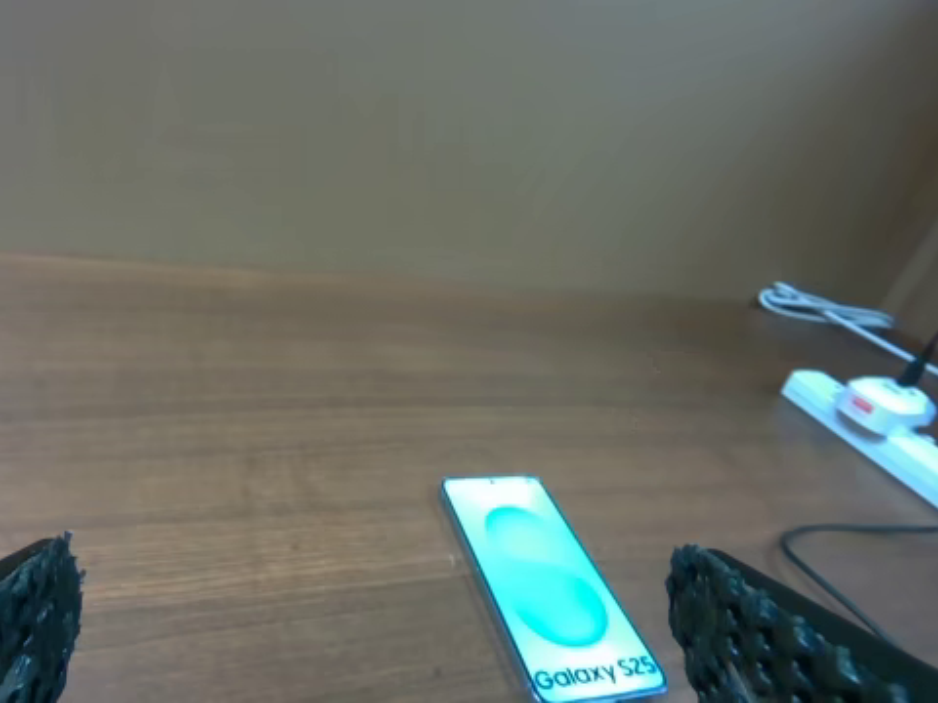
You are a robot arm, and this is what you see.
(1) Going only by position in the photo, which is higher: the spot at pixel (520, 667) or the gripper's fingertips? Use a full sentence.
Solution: The gripper's fingertips are higher in the photo.
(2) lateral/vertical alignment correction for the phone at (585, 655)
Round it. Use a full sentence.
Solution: Move the gripper 9 cm to the right and 19 cm down.
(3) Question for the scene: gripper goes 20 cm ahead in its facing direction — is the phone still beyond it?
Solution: no
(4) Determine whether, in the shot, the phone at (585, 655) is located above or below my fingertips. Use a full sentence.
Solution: In the shot, the phone at (585, 655) is below the fingertips.
